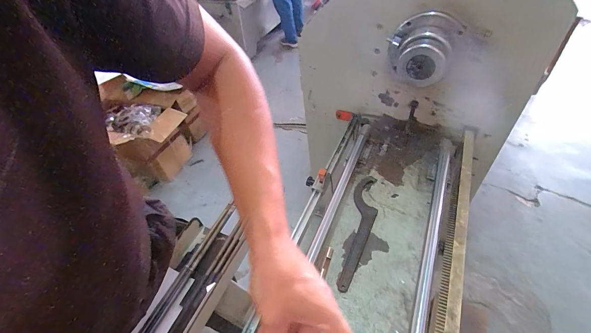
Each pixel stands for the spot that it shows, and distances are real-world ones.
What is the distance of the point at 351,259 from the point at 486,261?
926 millimetres

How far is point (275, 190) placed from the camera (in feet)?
1.011

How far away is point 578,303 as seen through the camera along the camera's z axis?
1068 millimetres

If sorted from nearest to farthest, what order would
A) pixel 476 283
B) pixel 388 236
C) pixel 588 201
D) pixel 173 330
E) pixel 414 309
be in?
1. pixel 173 330
2. pixel 414 309
3. pixel 388 236
4. pixel 476 283
5. pixel 588 201

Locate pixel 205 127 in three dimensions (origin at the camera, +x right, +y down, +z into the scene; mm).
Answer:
(-574, -246, 1825)

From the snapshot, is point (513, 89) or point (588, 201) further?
point (588, 201)

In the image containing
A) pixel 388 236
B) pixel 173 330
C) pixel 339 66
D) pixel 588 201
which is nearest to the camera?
pixel 173 330

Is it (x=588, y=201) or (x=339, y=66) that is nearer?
(x=339, y=66)

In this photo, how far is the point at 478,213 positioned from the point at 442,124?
737 mm

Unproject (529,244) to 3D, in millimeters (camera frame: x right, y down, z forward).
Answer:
(1041, 347, 1275)

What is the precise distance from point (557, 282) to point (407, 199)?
36.35 inches

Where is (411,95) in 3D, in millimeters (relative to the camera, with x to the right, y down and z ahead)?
(352, -217, 871)

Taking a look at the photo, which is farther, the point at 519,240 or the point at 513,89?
the point at 519,240

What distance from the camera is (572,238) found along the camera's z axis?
1.264 m

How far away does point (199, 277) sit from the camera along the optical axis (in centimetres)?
57.1

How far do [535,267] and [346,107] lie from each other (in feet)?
3.435

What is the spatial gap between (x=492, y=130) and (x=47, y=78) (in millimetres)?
991

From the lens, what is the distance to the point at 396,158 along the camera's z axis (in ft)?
2.767

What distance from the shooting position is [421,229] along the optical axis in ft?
2.255

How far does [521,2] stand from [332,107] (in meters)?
0.590

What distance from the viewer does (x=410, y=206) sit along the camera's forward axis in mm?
738

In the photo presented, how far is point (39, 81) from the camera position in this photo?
0.933ft

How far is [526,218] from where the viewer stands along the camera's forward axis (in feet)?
4.463
